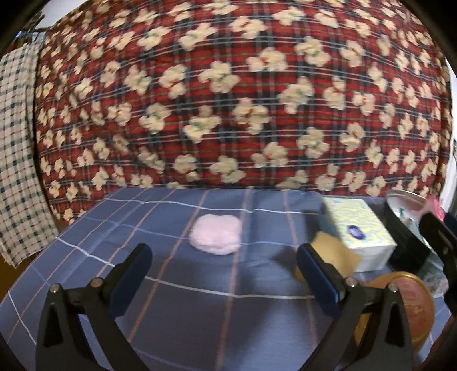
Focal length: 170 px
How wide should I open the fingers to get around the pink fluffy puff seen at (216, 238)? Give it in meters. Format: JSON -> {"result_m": 0.07}
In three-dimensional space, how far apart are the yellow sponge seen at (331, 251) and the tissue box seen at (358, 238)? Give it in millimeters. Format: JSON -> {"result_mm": 56}
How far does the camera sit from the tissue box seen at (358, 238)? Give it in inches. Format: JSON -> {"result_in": 6}
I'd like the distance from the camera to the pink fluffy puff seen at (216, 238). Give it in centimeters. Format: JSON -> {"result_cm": 22}
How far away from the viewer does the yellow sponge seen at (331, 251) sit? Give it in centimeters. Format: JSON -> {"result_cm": 15}
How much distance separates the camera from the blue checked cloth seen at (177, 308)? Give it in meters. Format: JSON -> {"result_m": 0.15}
